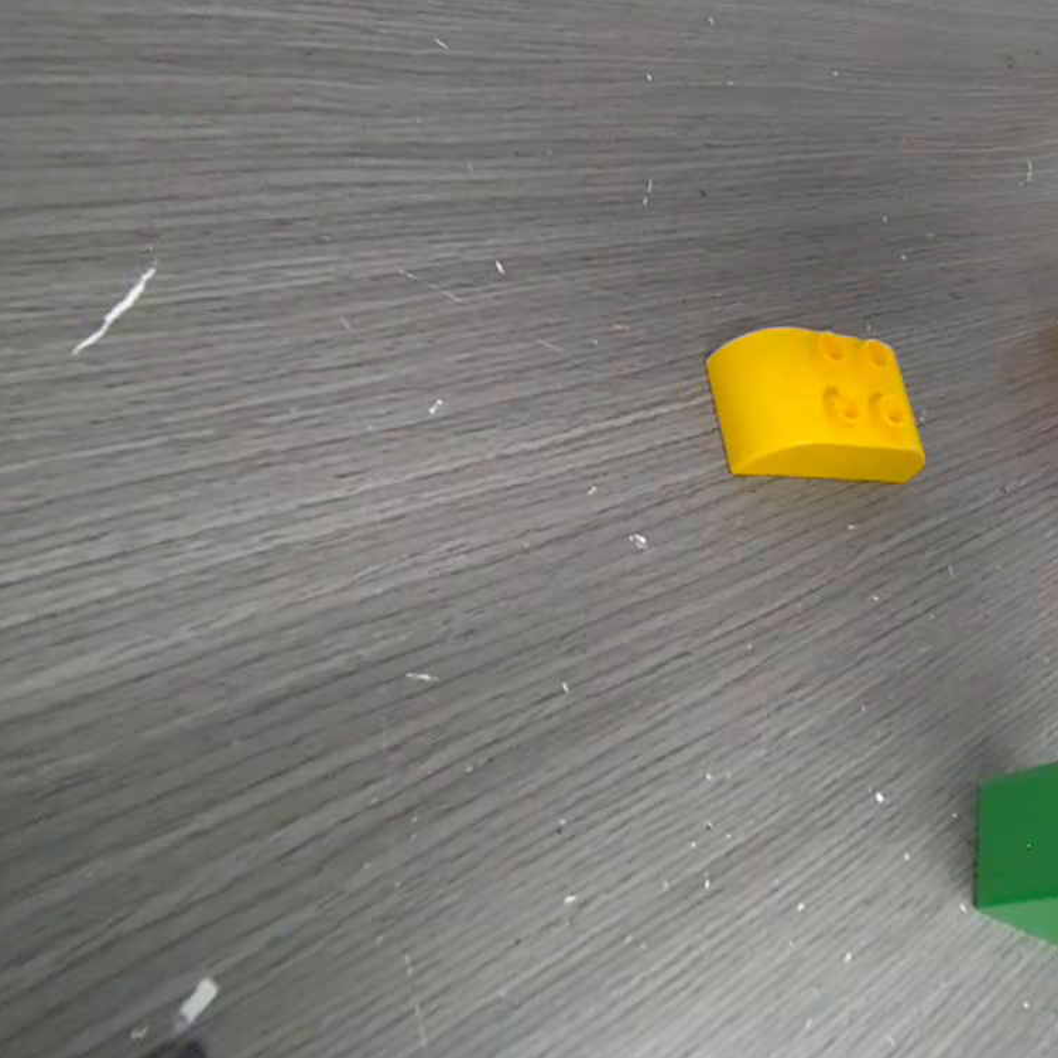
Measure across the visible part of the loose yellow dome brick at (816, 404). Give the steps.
Physical span: about 5.3 cm
Edge pixels: (713, 399), (911, 409)
Span in the image = sqrt((911 - 713)^2 + (409 - 399)^2) = 198 px
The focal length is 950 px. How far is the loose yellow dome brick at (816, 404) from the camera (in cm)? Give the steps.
Depth = focal length * physical span / span in the image = 950 * 5.3 / 198 = 25.4 cm
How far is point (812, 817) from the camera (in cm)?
21.6
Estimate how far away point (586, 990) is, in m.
0.176
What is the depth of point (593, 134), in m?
0.261
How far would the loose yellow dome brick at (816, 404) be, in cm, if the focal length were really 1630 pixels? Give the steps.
Depth = focal length * physical span / span in the image = 1630 * 5.3 / 198 = 43.6 cm
